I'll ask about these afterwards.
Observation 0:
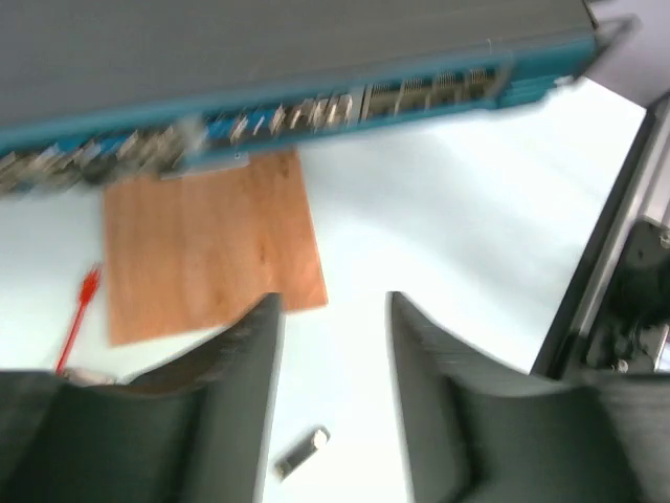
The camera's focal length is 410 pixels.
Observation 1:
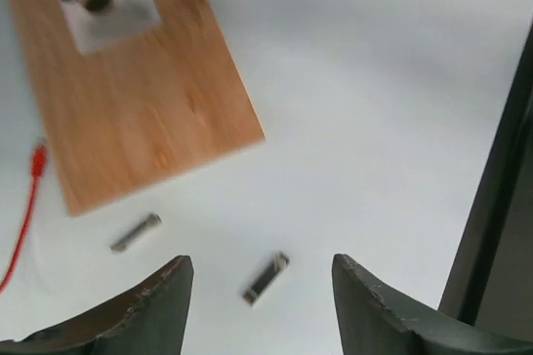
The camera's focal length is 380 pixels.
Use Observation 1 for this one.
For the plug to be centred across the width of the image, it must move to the right.
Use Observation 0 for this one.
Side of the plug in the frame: left.
